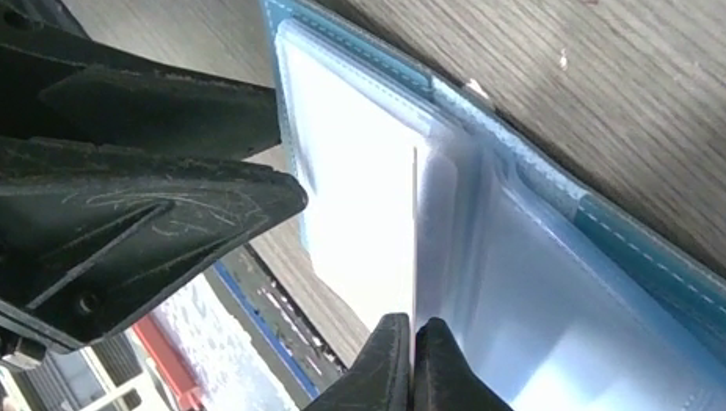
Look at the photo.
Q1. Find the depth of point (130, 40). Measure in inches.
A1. 13.2 inches

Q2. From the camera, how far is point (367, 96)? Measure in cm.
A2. 15.5 centimetres

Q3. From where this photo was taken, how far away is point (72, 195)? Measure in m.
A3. 0.177 metres

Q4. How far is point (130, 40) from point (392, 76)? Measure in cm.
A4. 21.8 centimetres

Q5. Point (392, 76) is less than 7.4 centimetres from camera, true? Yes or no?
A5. no

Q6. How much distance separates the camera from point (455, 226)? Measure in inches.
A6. 5.9 inches

